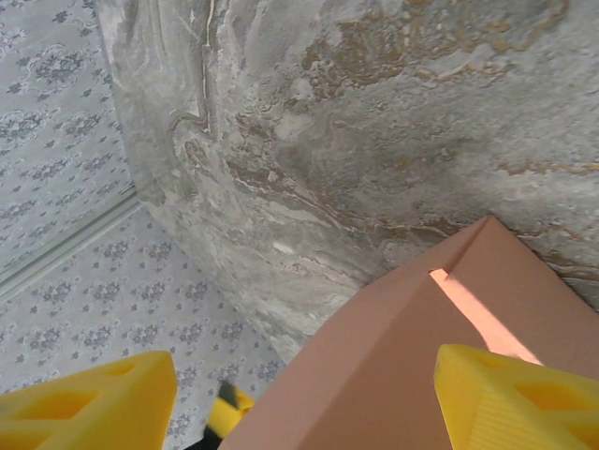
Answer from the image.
1. Are you pointing at the paper box @ (421,356) closely enough that the miss is under 0.9 in?
no
2. What's the remaining forward stroke to the paper box @ (421,356), in inches? Just the number.
1.1
